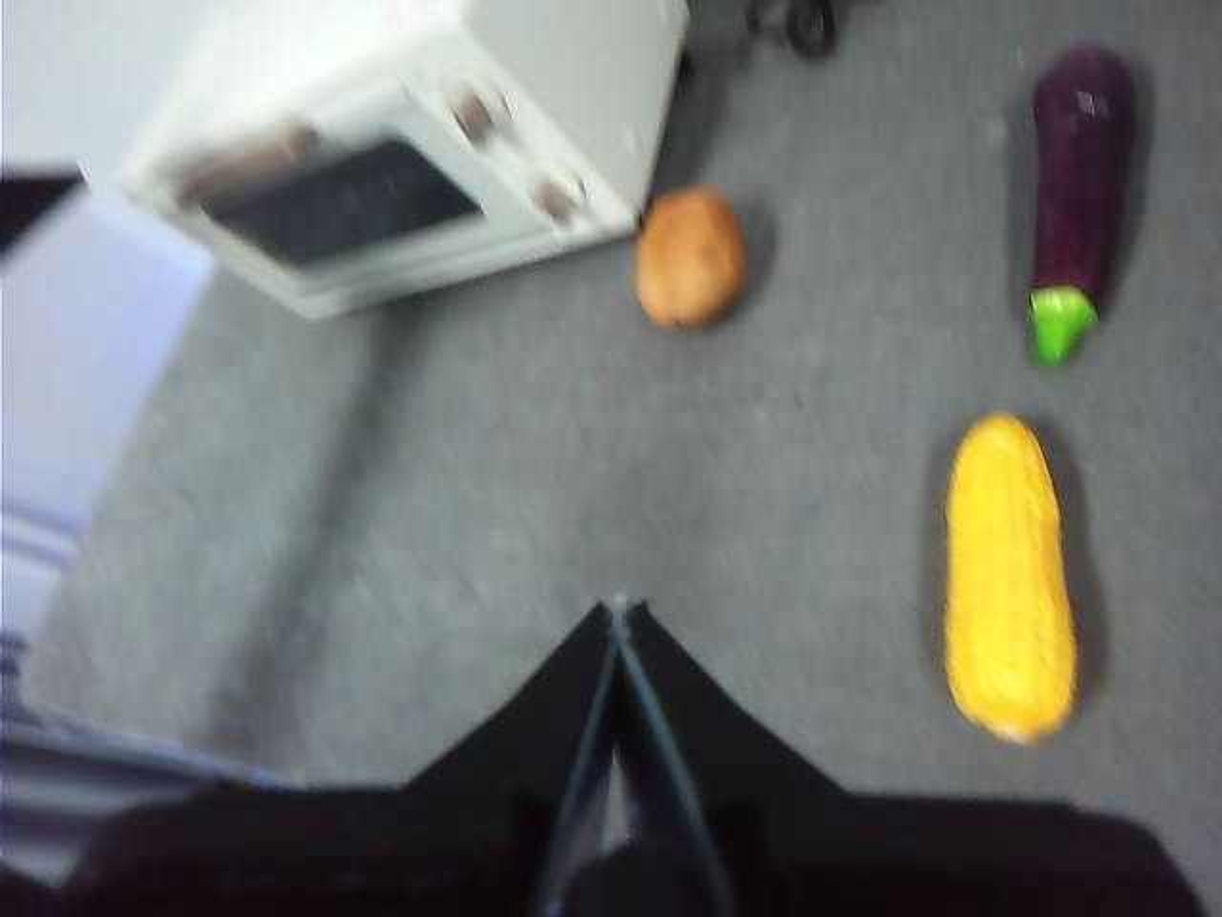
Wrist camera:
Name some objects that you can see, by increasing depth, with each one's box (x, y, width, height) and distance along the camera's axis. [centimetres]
- yellow corn cob: [945, 415, 132, 326]; 31.9 cm
- purple eggplant: [1031, 48, 105, 317]; 39.5 cm
- brown potato: [636, 187, 111, 142]; 48.2 cm
- white toaster oven: [120, 0, 567, 317]; 54.9 cm

